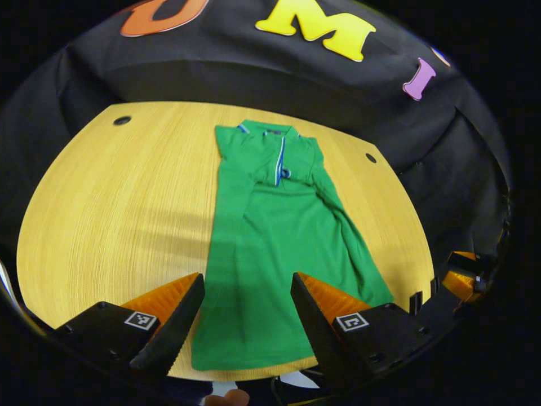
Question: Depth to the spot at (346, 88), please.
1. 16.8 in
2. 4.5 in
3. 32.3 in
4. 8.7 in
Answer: 1. 16.8 in

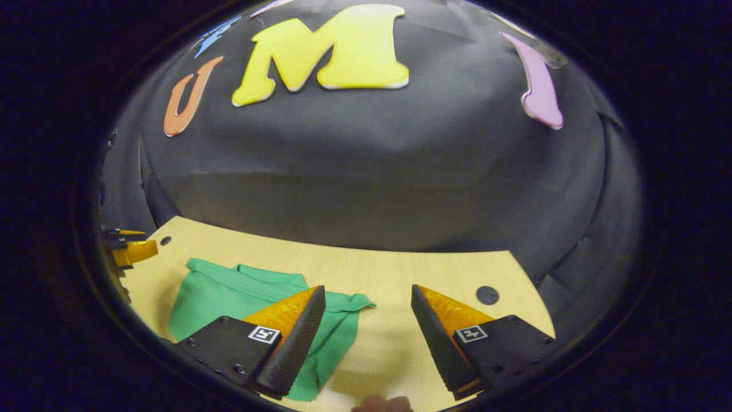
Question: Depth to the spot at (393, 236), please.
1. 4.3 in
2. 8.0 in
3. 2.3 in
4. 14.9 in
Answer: 4. 14.9 in

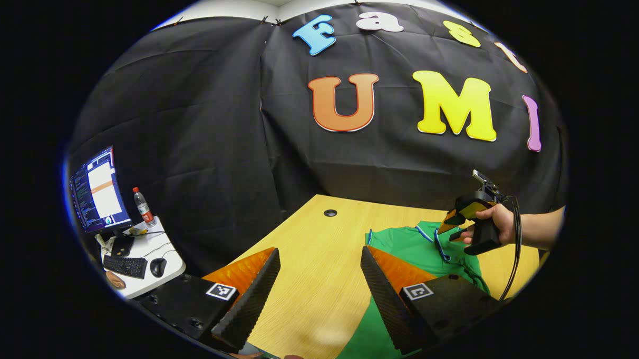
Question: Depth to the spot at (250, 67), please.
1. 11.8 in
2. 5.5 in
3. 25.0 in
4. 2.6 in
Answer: 3. 25.0 in

